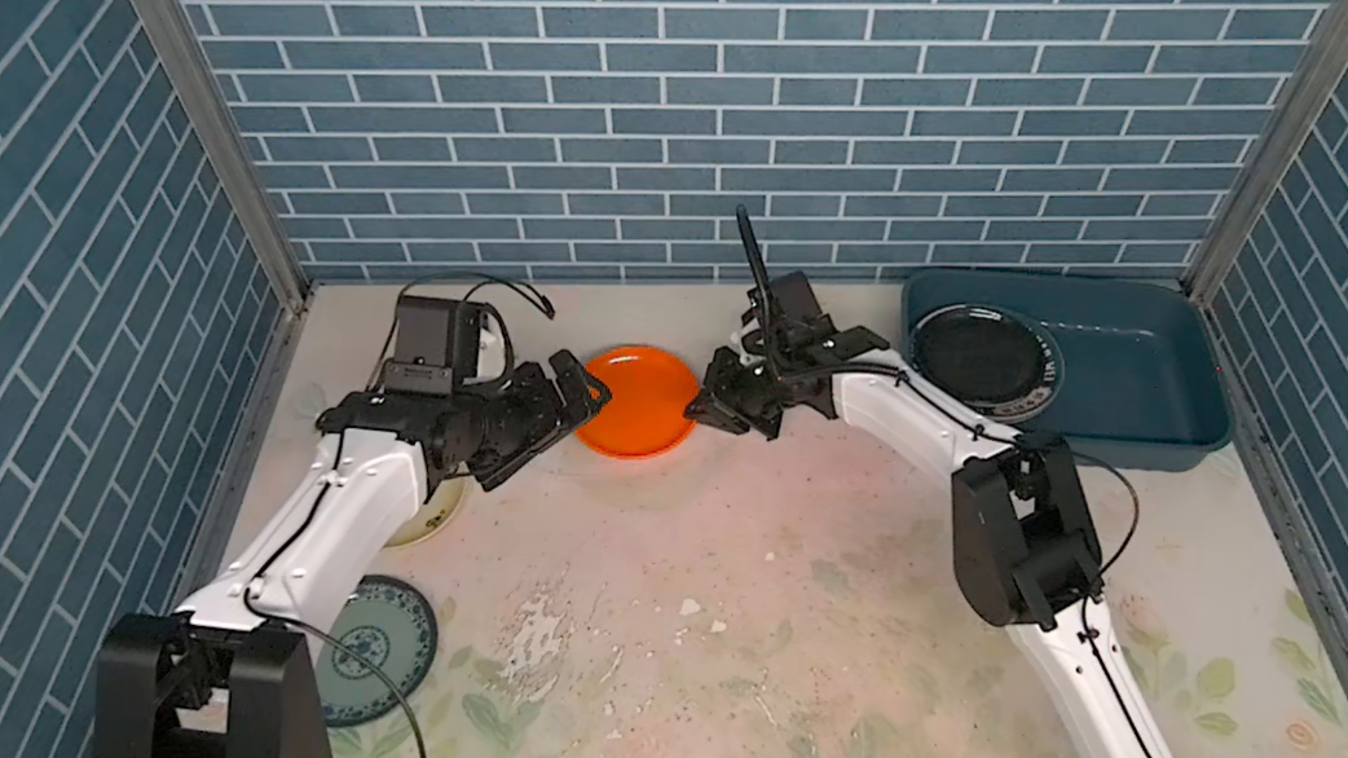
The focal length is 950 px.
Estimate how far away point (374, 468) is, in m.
0.587
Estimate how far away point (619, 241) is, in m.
1.237
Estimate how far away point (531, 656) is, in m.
0.923
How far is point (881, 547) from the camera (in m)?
1.004
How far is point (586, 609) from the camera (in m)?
0.955
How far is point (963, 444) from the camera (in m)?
0.720
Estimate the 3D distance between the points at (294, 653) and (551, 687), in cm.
48.5
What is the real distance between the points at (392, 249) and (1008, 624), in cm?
91.3
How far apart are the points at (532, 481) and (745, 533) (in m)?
0.244
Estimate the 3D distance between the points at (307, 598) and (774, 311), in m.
0.533
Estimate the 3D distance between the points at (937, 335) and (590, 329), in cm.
42.9
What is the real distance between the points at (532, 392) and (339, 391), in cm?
45.1
